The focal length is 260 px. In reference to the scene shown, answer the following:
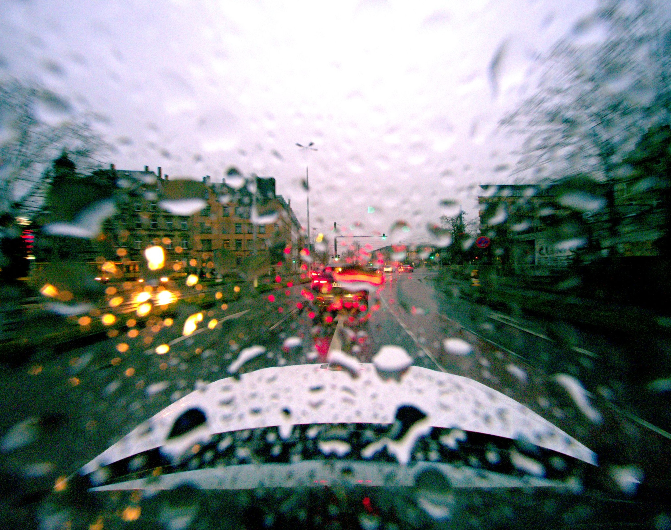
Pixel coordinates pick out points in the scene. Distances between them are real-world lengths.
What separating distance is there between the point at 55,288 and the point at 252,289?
22508mm

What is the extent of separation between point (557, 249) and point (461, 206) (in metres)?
22.9

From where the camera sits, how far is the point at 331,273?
785 cm

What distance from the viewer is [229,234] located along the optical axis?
52.6 m

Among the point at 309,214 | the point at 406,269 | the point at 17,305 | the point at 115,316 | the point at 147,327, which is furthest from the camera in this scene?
the point at 406,269

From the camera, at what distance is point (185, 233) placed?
167ft

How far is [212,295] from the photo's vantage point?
39.3 feet

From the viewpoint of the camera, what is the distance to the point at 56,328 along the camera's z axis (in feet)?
20.4

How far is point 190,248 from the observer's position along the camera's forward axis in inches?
2014

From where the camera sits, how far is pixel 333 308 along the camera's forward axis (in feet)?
25.5

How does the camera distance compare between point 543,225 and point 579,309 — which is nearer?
point 579,309

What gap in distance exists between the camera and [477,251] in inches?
526

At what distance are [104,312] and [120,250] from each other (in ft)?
177

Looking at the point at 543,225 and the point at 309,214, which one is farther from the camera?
the point at 309,214

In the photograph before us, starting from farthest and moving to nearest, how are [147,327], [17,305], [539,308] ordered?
[17,305]
[539,308]
[147,327]

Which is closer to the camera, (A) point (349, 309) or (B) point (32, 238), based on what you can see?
(A) point (349, 309)

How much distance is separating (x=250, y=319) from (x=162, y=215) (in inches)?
2120

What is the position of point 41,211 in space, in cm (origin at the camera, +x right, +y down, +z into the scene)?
(-2227, -401, 1989)

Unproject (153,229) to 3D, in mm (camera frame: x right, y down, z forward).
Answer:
(-34982, -6770, 50164)

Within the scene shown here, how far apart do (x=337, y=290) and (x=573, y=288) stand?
37.2ft

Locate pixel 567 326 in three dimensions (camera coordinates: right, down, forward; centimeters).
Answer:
(585, 154, 653)

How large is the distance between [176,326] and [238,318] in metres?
1.62

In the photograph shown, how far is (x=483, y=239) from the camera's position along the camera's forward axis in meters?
13.2
